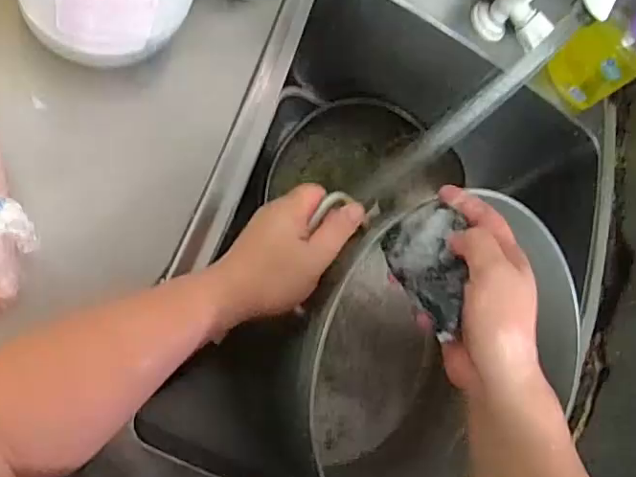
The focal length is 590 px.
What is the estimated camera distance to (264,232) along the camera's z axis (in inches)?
17.18

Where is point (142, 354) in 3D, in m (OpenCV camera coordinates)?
(-0.110, 0.077, 0.367)

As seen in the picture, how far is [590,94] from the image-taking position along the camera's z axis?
69.2 centimetres

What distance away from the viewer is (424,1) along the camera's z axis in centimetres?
70.3

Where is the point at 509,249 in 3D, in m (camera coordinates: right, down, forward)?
(0.134, 0.011, 0.389)

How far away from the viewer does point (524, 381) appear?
361mm

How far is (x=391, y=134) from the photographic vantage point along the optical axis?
831mm

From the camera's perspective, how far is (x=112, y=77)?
479 millimetres

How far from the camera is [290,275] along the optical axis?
1.384 feet

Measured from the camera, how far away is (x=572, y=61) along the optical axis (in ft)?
2.285

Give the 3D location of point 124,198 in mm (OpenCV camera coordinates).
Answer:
(-156, -32, 457)

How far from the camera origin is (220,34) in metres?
0.527
